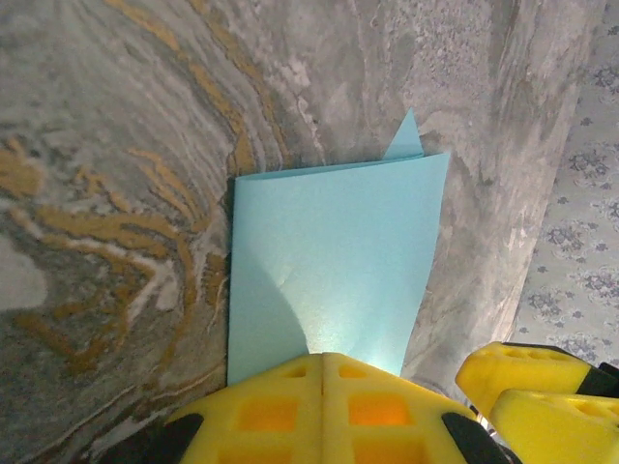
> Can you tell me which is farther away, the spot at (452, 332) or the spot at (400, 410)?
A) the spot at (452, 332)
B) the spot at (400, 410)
A) the spot at (452, 332)
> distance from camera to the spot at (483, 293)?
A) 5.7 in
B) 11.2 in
B) 11.2 in
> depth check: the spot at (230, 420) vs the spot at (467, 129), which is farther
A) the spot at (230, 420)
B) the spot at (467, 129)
B) the spot at (467, 129)
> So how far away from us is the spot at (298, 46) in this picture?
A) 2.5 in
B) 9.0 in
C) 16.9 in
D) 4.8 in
A) 2.5 in
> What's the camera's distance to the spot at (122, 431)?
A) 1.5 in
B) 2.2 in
B) 2.2 in
